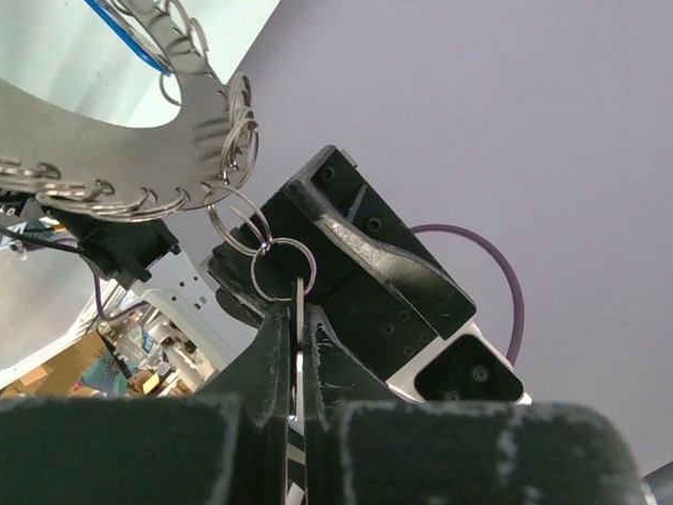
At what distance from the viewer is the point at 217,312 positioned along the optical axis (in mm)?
523

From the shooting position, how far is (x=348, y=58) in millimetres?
717

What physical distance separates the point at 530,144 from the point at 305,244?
0.597 metres

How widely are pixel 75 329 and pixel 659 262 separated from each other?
1078 mm

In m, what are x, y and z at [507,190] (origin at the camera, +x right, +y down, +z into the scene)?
(0.258, -0.094, 0.729)

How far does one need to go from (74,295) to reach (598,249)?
885 mm

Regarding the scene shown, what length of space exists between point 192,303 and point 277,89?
1.328 feet

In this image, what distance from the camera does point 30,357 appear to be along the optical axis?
33.87 inches

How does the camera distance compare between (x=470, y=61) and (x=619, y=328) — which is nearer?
(x=470, y=61)

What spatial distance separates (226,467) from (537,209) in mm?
763

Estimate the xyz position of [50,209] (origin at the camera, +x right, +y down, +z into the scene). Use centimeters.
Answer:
(-32.9, -5.0, 51.2)

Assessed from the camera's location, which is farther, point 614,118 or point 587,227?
point 587,227

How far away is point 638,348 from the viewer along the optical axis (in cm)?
75.6

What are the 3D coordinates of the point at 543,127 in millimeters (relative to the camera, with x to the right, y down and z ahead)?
(297, -181, 694)

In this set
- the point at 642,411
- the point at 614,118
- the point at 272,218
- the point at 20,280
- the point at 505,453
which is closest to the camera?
the point at 505,453

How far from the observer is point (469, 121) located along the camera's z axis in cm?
71.1

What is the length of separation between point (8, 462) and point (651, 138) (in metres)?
0.804

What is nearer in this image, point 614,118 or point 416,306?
point 416,306

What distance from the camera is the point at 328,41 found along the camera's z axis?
0.715m

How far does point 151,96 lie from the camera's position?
558mm

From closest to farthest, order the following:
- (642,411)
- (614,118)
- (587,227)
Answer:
(614,118)
(587,227)
(642,411)

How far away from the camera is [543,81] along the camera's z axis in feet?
2.221

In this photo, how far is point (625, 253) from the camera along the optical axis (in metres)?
0.718
